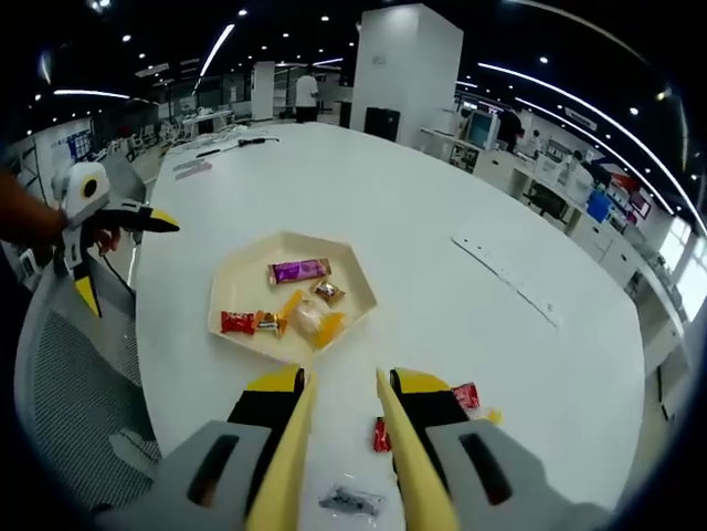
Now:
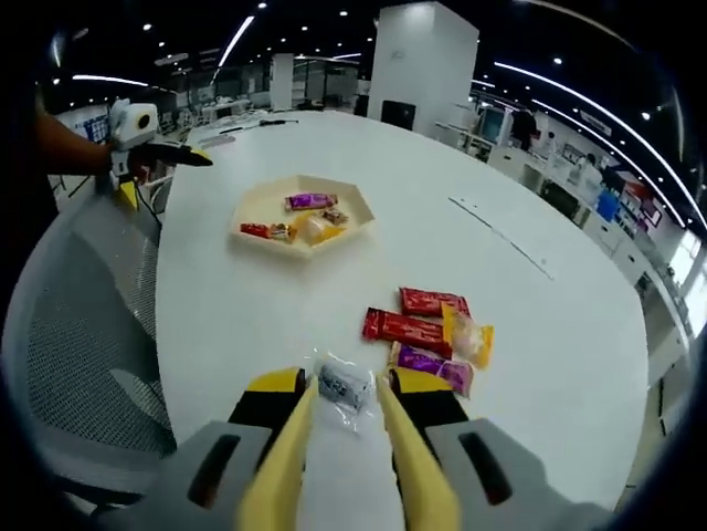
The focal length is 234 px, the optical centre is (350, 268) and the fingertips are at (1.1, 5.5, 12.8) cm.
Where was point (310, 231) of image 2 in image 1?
[304, 325]
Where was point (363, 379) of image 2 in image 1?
[378, 494]
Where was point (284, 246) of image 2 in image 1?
[274, 347]
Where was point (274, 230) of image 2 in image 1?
[261, 322]
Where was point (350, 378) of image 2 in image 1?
[365, 495]
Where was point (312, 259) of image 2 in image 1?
[308, 364]
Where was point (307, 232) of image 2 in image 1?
[300, 325]
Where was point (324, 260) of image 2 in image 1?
[323, 362]
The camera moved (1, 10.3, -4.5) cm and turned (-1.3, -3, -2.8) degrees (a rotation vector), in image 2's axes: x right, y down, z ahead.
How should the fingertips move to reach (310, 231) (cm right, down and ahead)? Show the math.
In image 1: (304, 325)
Lens distortion: small
With the camera's turn undone = (304, 325) rotated by (1.3, 3, 2.8) degrees = (314, 317)
Disparity in y = 317 - 231 = 86 px
Pixels from centre = 317 - 268 = 49 px
Depth = (focal length * move down - pixels from centre * move ahead) / disparity = (234 * 10.3 - 49 * (-4.5)) / 86 = (2410.2 - (-220.5)) / 86 = 2630.7 / 86 = 30.6 cm
Right of the camera: about -5.2 cm
Down from the camera: about -5.0 cm
Offset = (right, down, depth) - fingertips = (-5.2, -5.0, 30.6) - (1.1, 5.5, 12.8) = (-6.3, -10.5, 17.8) cm
Between the fingers? no
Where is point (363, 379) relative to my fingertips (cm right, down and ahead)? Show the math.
In image 1: (378, 494)
Lens distortion: too large to triangulate
Depth by eye: about 18.7 cm
Right of the camera: about 1.2 cm
Down from the camera: about 9.6 cm
Offset = (right, down, depth) - fingertips = (1.2, 9.6, 18.7) - (1.1, 5.5, 12.8) = (0.1, 4.1, 5.9) cm
Between the fingers? no
